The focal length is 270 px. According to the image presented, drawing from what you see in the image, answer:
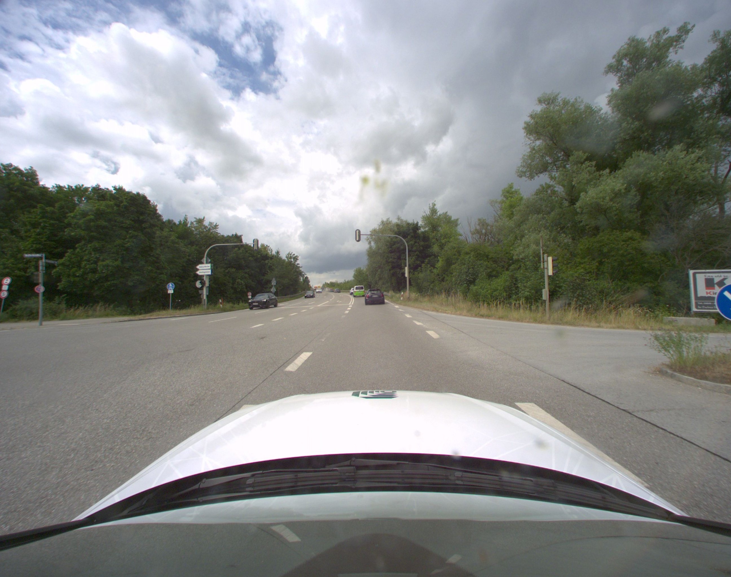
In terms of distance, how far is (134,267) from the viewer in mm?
24347

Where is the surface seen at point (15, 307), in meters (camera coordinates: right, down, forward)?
(-25.40, 1.44, 19.57)

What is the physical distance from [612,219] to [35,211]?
170 feet

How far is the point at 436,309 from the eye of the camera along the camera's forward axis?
17.2 m

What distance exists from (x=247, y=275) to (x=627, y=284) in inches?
2047

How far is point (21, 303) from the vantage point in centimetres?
2350

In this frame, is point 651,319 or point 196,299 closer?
point 651,319

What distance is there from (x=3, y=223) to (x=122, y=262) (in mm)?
14434

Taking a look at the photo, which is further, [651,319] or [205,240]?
[205,240]

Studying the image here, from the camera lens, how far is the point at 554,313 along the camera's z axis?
12.7 m

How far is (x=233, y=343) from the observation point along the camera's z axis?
805cm

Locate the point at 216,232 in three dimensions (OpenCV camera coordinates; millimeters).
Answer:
(-26525, -9218, 47184)

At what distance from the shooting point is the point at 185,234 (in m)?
40.4

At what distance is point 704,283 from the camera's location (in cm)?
1161

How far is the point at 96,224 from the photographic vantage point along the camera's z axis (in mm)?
22385

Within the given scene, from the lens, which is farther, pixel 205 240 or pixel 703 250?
pixel 205 240

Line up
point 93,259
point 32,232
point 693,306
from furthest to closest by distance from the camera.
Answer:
point 32,232 → point 93,259 → point 693,306

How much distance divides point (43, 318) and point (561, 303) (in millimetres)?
30362

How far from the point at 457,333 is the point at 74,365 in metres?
9.66

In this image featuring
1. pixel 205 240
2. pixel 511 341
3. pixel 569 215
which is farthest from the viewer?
pixel 205 240

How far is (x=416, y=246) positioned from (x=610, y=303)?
23085 millimetres

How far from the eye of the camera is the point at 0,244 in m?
24.1

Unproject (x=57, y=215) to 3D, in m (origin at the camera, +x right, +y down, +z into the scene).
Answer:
(-29.22, -6.60, 25.48)
